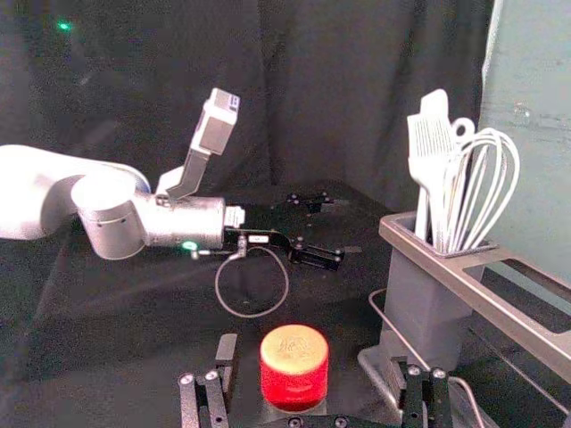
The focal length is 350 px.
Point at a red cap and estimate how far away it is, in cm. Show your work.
Position in the image: (294, 367)
Opposite edges: (260, 367), (327, 367)
Size in the image = 327 - 260 = 67 px
True size ≈ 2.8 cm
Depth = focal length × true size / size in the image = 350 × 2.8 / 67 = 14.6 cm
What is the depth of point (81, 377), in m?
0.340
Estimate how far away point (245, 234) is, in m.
0.378
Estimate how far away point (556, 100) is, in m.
0.659
